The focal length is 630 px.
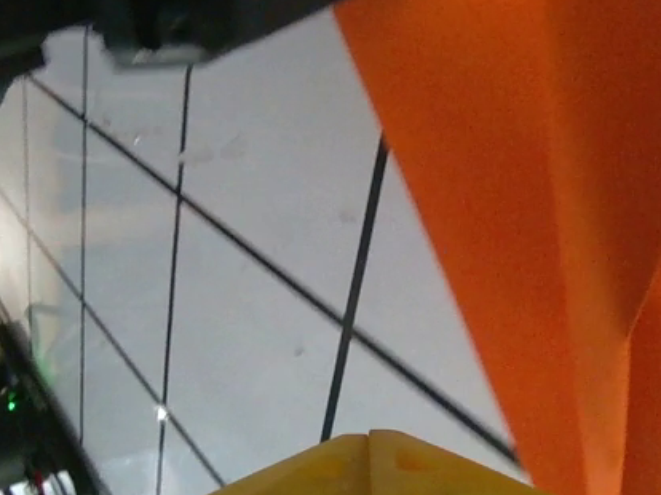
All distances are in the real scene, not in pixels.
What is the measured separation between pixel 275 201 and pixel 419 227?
0.058 m

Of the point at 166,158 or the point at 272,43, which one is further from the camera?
the point at 166,158

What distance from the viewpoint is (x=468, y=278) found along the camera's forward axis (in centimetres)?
13.6

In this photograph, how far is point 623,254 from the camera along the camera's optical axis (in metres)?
0.108

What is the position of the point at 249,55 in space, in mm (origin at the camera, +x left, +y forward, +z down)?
(24, 188, -57)

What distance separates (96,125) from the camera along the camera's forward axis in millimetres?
294

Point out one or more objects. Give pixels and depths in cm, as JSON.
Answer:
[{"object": "paper", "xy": [594, 133], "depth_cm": 10.8}]

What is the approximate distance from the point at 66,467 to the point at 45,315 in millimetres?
95

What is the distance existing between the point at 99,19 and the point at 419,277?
0.287 feet

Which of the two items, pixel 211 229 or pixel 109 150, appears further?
pixel 109 150

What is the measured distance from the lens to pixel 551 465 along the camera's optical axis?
0.126 m

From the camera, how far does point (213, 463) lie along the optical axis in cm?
24.8

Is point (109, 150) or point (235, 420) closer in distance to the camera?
point (235, 420)

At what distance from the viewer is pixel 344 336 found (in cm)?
17.3

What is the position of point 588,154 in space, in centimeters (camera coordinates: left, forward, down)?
(-4.6, 11.0, -1.7)

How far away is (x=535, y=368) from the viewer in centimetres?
12.6

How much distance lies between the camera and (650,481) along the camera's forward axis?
11.0 centimetres
